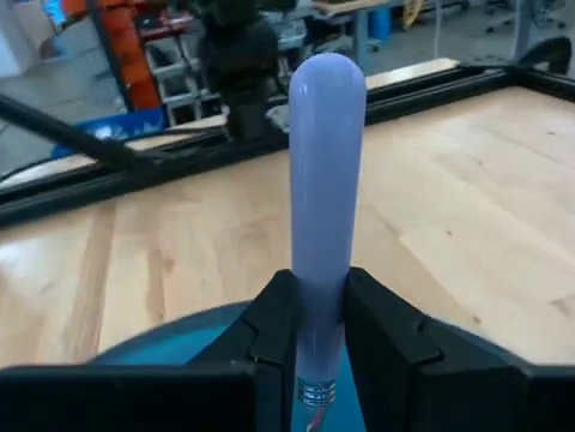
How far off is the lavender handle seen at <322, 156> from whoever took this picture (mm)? about 85 mm
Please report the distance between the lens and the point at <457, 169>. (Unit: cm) about 37.6 cm
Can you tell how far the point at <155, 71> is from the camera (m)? about 1.864 m
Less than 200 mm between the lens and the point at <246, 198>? nope
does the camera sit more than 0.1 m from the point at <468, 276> yep
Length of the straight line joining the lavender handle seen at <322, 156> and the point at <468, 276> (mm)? about 219 mm
